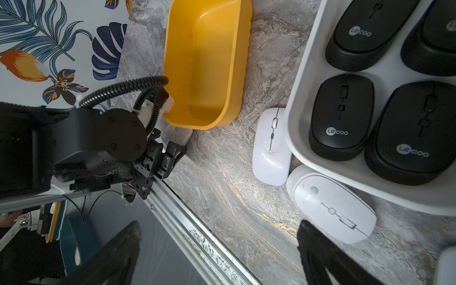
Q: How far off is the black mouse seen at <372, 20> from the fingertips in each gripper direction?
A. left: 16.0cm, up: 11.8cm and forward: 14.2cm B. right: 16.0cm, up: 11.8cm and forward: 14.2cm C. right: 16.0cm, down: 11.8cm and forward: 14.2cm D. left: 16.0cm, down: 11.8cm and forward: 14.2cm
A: B.
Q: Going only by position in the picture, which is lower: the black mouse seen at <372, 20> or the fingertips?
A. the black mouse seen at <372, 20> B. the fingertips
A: B.
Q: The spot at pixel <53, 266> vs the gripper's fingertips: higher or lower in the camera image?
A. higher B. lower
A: B.
